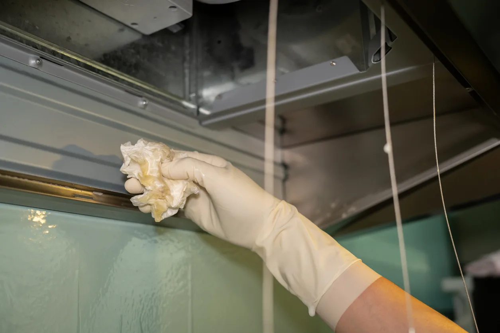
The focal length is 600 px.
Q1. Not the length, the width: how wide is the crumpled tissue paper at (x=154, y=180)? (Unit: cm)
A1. My estimate is 9 centimeters.

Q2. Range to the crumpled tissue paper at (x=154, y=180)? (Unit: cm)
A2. Roughly 61 centimeters from the viewpoint.

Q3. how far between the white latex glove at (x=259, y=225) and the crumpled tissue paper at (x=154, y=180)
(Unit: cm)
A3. Around 13 centimeters, point to point.

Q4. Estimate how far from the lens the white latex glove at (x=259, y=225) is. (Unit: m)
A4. 0.65 meters from the camera.

